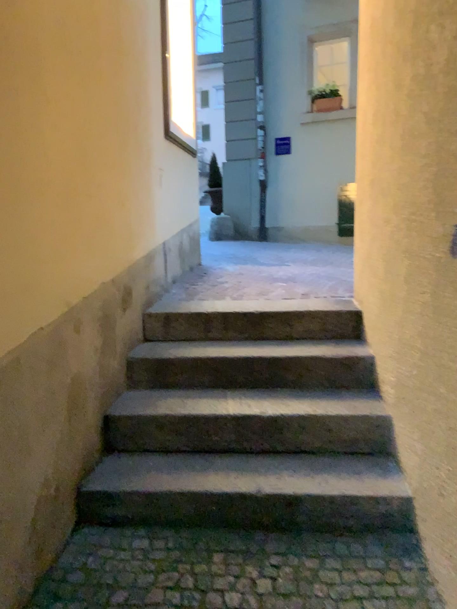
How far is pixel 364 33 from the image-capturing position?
115 inches

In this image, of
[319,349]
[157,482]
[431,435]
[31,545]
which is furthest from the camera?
[319,349]

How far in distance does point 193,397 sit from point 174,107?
2.04 metres

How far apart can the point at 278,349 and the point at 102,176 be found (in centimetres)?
122

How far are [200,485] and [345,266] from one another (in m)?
2.94

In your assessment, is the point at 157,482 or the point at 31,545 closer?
the point at 31,545

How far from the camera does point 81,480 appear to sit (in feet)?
6.69

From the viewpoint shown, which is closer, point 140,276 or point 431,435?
point 431,435

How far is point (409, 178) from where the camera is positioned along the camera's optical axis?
1982mm

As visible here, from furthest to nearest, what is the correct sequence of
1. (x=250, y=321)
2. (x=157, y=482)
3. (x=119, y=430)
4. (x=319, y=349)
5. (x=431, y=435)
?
(x=250, y=321), (x=319, y=349), (x=119, y=430), (x=157, y=482), (x=431, y=435)

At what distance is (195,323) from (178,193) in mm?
1176

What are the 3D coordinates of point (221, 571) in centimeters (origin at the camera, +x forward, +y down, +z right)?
(175, 94, -2)

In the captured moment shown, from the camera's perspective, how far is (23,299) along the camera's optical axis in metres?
1.58

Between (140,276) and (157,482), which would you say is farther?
(140,276)

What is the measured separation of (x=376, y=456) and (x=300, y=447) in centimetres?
32

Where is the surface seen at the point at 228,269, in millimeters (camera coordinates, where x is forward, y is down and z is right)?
(4293, -246, 8)

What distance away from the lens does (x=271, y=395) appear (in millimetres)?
2383

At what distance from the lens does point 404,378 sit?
2.04 metres

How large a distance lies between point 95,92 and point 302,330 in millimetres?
1593

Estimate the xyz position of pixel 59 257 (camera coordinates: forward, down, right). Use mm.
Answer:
(1807, -146, -599)

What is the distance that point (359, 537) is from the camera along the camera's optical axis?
1.88m

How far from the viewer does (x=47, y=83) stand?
170 cm

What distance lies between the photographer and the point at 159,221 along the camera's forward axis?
3211 millimetres
